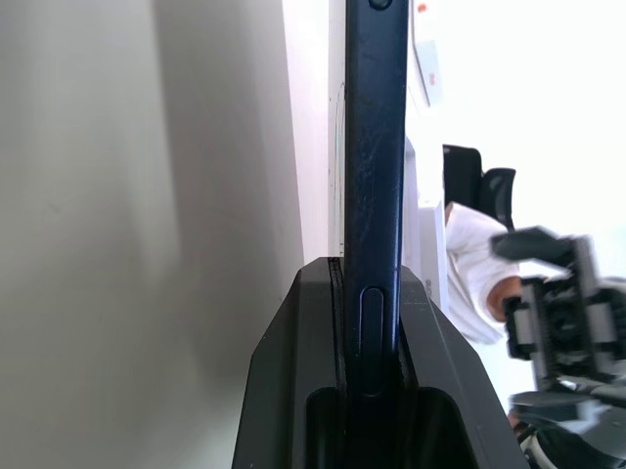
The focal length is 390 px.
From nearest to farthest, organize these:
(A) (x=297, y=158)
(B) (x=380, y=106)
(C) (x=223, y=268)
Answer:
(B) (x=380, y=106) → (C) (x=223, y=268) → (A) (x=297, y=158)

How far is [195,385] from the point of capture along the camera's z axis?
10.3 cm

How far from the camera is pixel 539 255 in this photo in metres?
0.215

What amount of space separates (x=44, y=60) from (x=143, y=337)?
62 mm

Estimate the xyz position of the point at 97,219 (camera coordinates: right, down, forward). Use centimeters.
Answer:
(-4.7, -0.4, 8.3)

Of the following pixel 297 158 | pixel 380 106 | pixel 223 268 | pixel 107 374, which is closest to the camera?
pixel 380 106

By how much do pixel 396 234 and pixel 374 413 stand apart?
0.098 feet

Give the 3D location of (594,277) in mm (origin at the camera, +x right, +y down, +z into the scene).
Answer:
(146, 22, 198)

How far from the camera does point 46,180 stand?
7.5 cm

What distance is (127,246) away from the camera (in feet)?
0.292

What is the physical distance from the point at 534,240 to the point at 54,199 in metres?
0.227

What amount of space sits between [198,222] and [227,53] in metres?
0.063

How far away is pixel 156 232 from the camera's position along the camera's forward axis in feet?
0.318

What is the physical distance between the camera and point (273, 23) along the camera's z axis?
16.3 cm

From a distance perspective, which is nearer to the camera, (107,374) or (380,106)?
(380,106)

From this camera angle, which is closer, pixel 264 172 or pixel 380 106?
pixel 380 106

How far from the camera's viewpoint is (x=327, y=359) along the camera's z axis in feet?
0.200

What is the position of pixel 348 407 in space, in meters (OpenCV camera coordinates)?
(0.006, 0.028, 0.063)

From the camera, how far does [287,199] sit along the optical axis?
0.165 meters

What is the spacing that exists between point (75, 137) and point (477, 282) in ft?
3.302

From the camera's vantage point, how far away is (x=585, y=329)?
195mm

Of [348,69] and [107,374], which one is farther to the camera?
[107,374]

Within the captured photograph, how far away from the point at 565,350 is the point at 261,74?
20.6 centimetres
